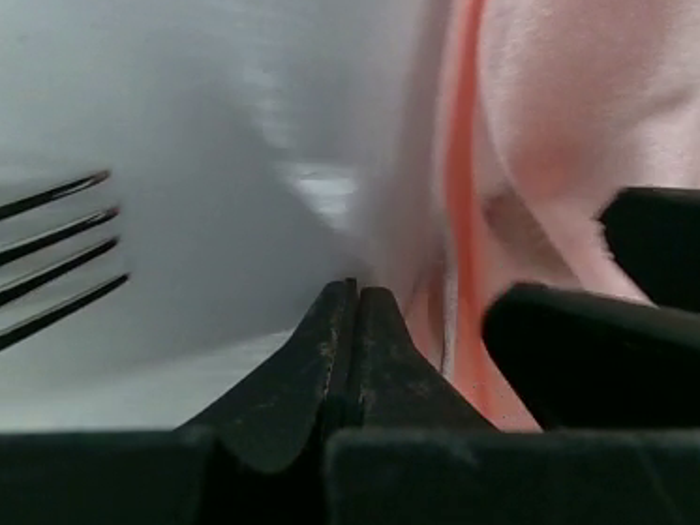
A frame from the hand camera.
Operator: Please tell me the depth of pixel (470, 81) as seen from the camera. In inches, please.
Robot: 5.3
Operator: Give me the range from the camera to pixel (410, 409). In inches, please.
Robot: 3.3
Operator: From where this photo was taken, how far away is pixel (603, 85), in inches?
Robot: 5.7
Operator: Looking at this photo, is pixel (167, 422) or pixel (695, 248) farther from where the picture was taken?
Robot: pixel (167, 422)
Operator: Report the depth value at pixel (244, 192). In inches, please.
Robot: 5.1
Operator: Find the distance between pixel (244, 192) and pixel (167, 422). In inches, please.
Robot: 1.9
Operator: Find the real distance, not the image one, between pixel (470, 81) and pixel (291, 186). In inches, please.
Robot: 1.5
